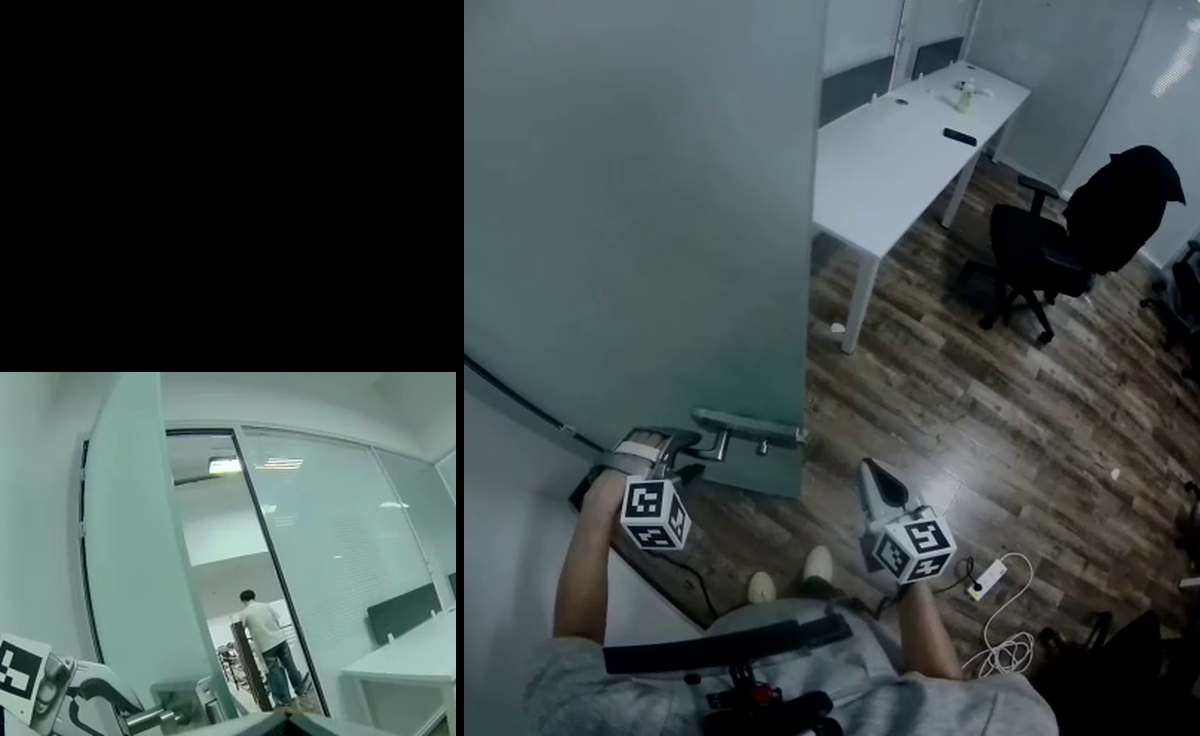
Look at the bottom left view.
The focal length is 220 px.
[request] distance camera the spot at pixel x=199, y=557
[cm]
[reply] 312.3 cm.
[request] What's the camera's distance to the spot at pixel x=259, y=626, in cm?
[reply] Around 254.1 cm.
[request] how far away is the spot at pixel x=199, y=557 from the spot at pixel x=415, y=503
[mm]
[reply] I'd say 2576 mm.
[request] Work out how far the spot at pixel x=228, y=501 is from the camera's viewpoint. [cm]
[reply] 351.7 cm, roughly.
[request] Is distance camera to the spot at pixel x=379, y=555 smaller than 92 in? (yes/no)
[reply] Yes.
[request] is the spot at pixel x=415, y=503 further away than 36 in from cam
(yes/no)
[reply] Yes.
